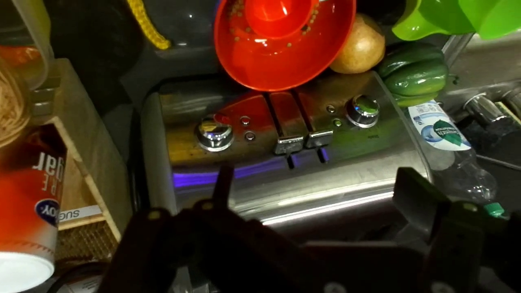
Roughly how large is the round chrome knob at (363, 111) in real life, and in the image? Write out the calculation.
Actual span: about 3.4 cm
Edges: (346, 111), (379, 111)
Span in pixels = 379 - 346 = 33 px
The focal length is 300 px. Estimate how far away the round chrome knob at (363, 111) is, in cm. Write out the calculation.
Depth = focal length * actual span / span in pixels = 300 * 3.4 / 33 = 30.9 cm
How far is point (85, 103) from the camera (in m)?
0.31
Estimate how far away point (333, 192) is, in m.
0.28
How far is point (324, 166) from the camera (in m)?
0.29
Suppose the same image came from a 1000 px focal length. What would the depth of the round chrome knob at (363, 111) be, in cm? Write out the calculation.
Depth = focal length * actual span / span in pixels = 1000 * 3.4 / 33 = 103.0 cm
